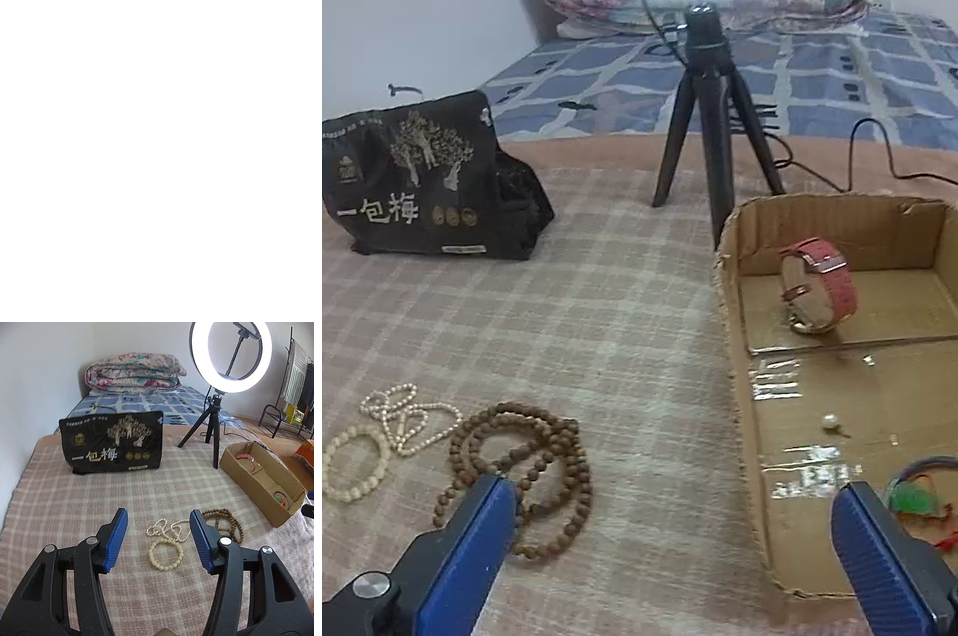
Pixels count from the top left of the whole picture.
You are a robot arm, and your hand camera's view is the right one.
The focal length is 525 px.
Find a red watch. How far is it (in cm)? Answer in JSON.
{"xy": [821, 283], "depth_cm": 28.8}
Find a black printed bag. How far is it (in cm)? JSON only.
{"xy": [418, 186], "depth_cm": 41.2}
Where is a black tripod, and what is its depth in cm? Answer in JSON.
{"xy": [707, 93], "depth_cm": 33.2}
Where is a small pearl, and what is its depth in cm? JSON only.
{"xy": [830, 424], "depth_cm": 28.1}
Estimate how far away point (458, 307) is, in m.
0.394
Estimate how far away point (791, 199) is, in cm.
34.0
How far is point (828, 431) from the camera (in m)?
0.278
